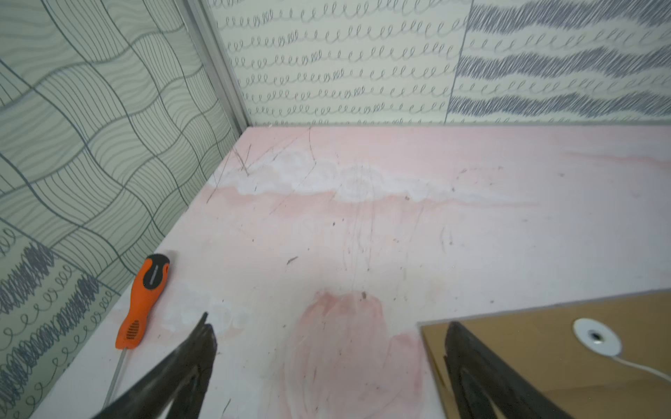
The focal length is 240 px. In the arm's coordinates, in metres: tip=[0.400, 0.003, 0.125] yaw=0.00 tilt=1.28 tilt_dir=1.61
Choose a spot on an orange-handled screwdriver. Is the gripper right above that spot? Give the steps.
Orange-handled screwdriver: pixel (152, 275)
Spot straight below the gripper: (349, 395)
Offset right in the image ~ -0.191 m
Offset up in the image ~ 0.090 m
Image right, in the arm's axes = (cos(yaw), sin(yaw)) = (cos(0.00), sin(0.00)) = (1.000, 0.000)
Image up, in the arm's axes = (-sin(yaw), cos(yaw)) = (0.000, 1.000)
Move = offset right * image right + offset up * image up = -0.191 * (1.000, 0.000) + 0.090 * (0.000, 1.000) = (-0.191, 0.090) m
Goal = tip + move = (0.400, 0.003) + (-0.191, 0.090) = (0.209, 0.093) m
Distance to move = sqrt((-0.191)**2 + 0.090**2) = 0.211 m
Lined up (within 0.02 m)? 0.211 >= 0.02, so no
